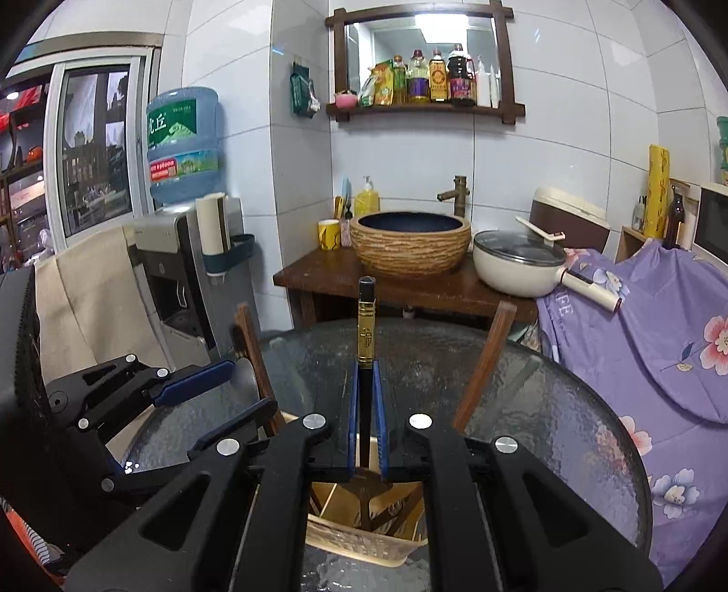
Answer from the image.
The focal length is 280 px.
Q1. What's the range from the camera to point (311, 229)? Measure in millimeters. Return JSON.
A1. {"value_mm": 1052}

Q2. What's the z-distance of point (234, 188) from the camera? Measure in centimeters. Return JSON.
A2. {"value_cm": 85.9}

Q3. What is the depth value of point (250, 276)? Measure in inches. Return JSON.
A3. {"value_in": 39.4}

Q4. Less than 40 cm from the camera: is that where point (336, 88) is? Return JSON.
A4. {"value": false}

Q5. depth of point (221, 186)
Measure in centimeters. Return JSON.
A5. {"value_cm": 84.6}

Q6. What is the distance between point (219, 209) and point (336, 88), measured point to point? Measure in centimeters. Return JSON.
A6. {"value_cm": 73.0}

